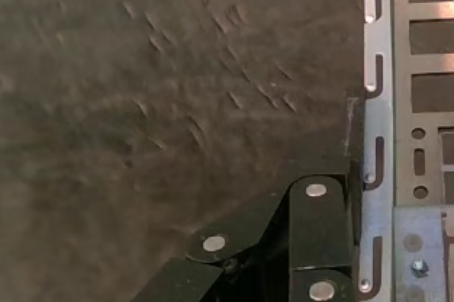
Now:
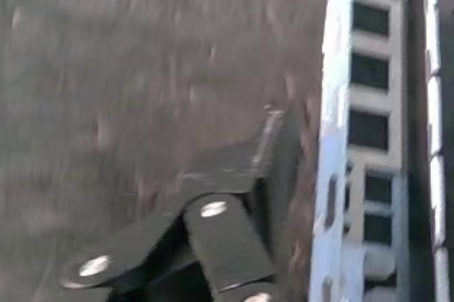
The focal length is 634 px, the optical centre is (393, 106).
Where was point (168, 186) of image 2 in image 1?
[68, 98]
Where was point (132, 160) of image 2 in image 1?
[34, 91]
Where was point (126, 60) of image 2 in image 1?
[0, 31]
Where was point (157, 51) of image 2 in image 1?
[20, 19]
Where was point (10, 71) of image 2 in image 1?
out of view
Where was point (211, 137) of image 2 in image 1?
[85, 60]
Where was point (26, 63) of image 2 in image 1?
out of view
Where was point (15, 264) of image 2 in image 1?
out of view
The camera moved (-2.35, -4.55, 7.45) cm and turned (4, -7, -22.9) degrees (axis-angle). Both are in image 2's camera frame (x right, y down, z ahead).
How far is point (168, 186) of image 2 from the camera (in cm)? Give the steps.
In image 1: (68, 98)
Lens distortion: small
Without the rotation = (68, 98) rotated by (-4, 7, 22.9) degrees = (178, 36)
Parallax in y = 36 - 186 = -150 px
Pixels from centre = 36 - 106 = -70 px
Depth = (focal length * move down - pixels from centre * move ahead) / parallax = (634 * (-4.55) - (-70) * 7.45) / (-150) = (-2884.7 - (-521.5)) / (-150) = -2363.2 / (-150) = 15.8 cm
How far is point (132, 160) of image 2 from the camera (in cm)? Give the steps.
In image 1: (34, 91)
Lens distortion: small
Without the rotation = (34, 91) rotated by (-4, 7, 22.9) degrees = (153, 18)
Parallax in y = 18 - 160 = -142 px
Pixels from centre = 18 - 106 = -88 px
Depth = (focal length * move down - pixels from centre * move ahead) / parallax = (634 * (-4.55) - (-88) * 7.45) / (-142) = (-2884.7 - (-655.6)) / (-142) = -2229.1 / (-142) = 15.7 cm
